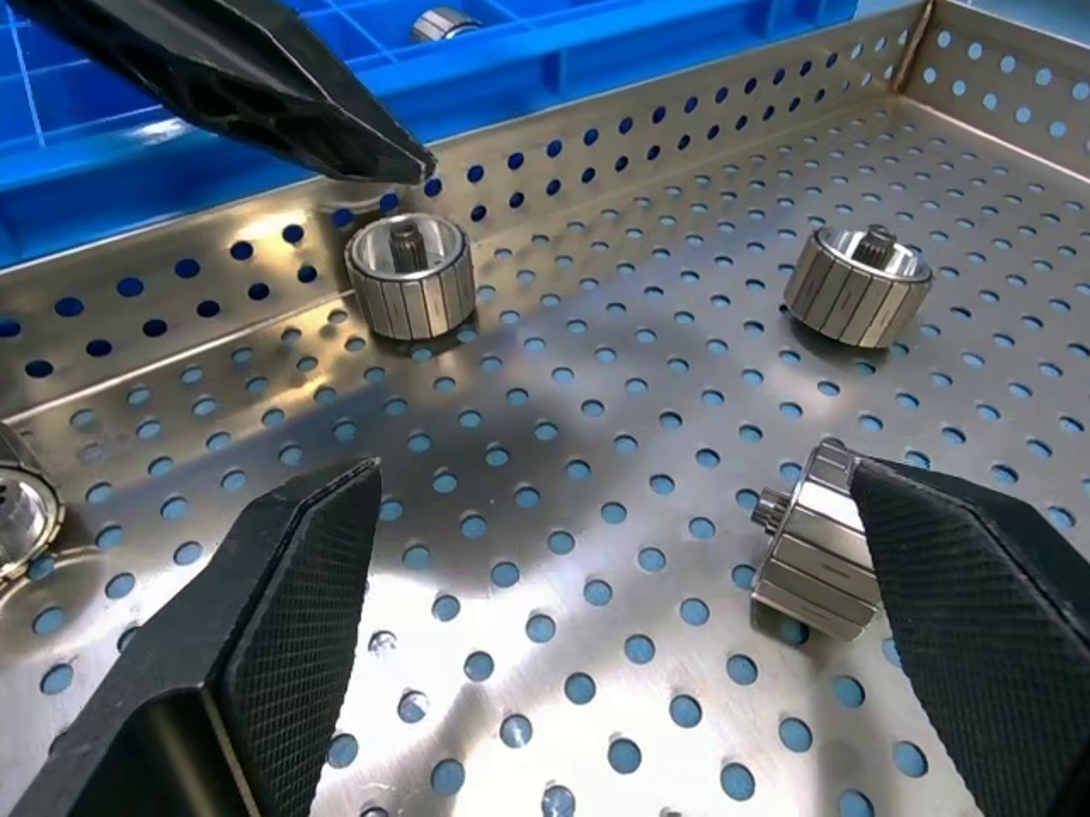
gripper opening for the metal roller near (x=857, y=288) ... 3.8 cm.
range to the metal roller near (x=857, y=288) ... 20.1 cm.
